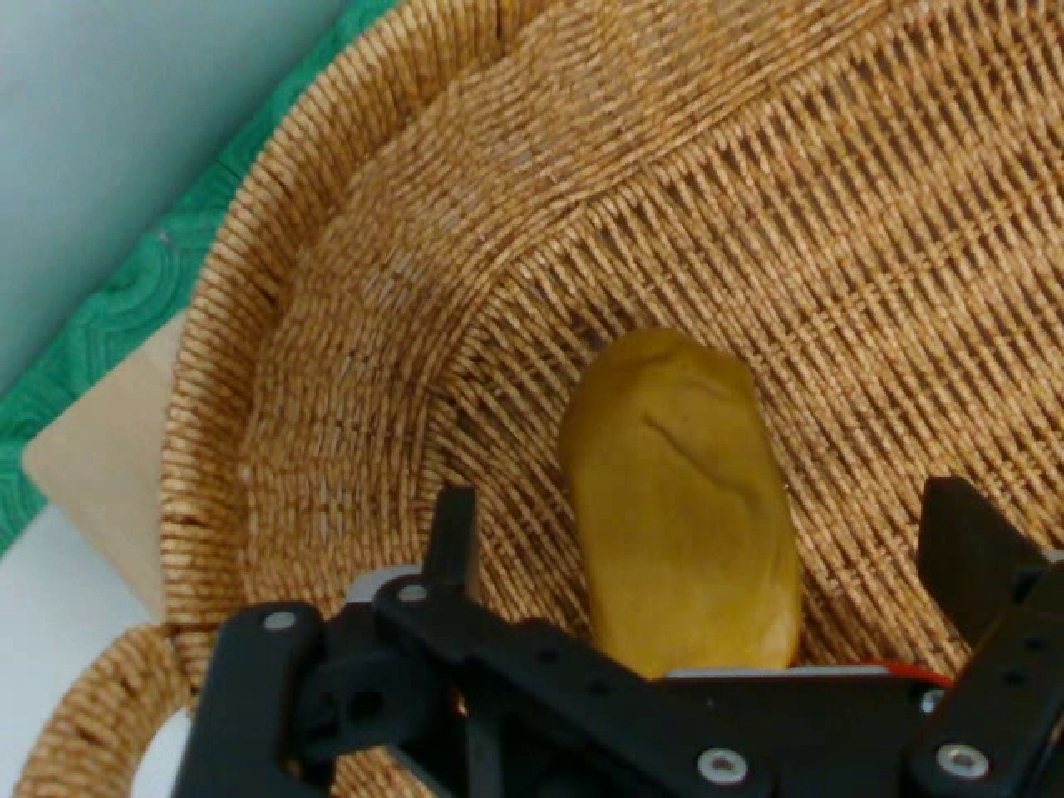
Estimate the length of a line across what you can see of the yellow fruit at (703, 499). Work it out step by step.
Actual span ≈ 4.6 cm
Endpoints: (575, 524), (783, 485)
Span in pixels = √((783 - 575)² + (524 - 485)²) = 212 px
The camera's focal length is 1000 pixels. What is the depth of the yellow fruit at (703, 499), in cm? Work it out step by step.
Depth = focal length × actual span / span in pixels = 1000 × 4.6 / 212 = 21.7 cm
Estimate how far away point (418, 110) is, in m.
0.23
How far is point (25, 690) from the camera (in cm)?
27.6
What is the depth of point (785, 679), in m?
0.12
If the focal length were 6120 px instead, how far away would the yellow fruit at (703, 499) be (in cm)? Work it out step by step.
Depth = focal length × actual span / span in pixels = 6120 × 4.6 / 212 = 132.8 cm
